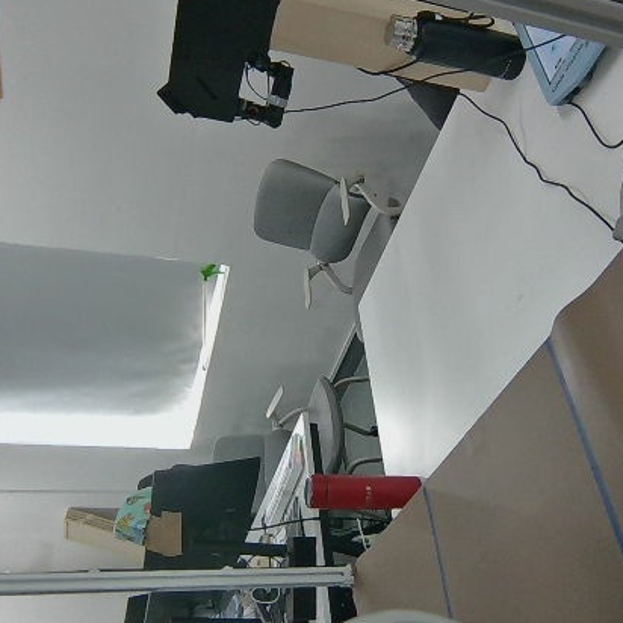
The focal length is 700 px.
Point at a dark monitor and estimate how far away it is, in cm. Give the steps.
Pixel: (210, 8)
Edges: (175, 28), (268, 45)
Span in the image = √((268 - 175)² + (45 - 28)²) = 95 px
True span ≈ 14.5 cm
Depth = focal length · true span / span in the image = 700 · 14.5 / 95 = 106.8 cm
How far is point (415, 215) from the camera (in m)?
1.527
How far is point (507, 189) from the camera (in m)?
1.156
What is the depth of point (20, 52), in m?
2.428
